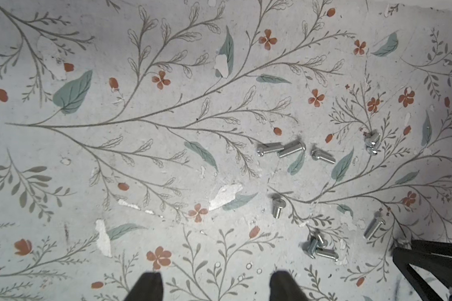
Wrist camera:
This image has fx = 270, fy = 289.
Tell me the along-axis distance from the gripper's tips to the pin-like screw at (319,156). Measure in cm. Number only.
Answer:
13.4
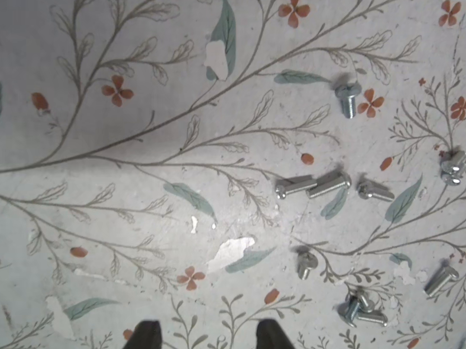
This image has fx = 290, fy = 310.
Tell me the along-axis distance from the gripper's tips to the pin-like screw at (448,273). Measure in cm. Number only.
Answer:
8.1
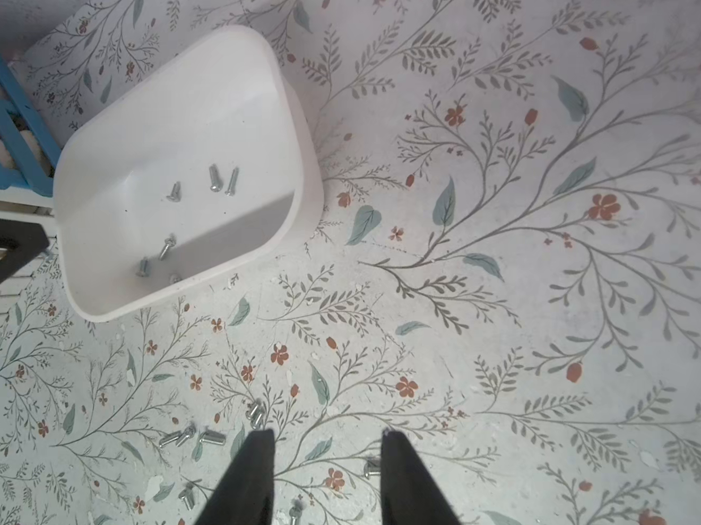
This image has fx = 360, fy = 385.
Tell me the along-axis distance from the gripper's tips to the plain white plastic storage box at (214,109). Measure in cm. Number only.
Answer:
28.5
